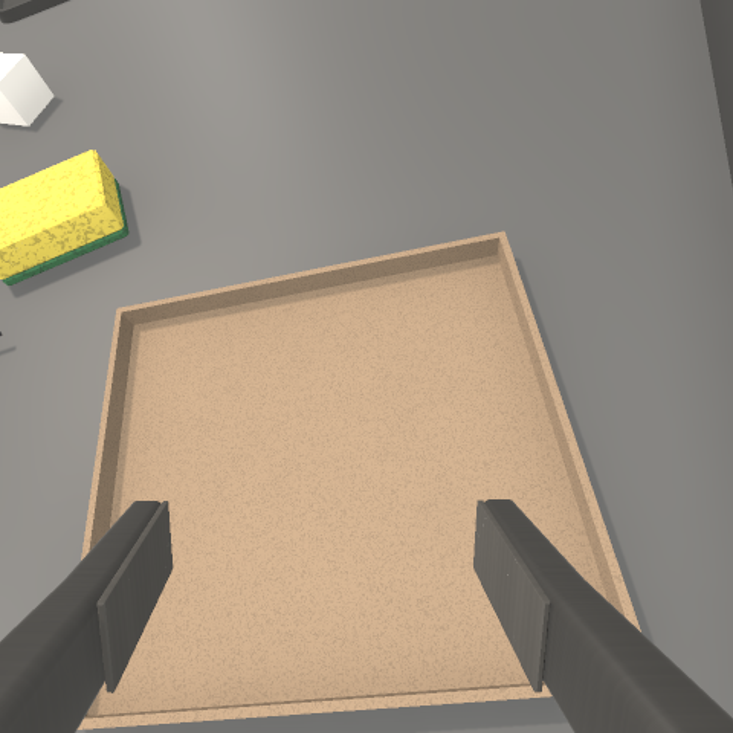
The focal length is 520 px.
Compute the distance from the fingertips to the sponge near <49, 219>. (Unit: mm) 293 mm.
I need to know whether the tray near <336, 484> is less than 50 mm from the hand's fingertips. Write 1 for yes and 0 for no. 0
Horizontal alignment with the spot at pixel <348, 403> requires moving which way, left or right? Right.
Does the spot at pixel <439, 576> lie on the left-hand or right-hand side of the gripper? Right.
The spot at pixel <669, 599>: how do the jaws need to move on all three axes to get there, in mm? Right by 128 mm; down by 60 mm; forward by 60 mm.
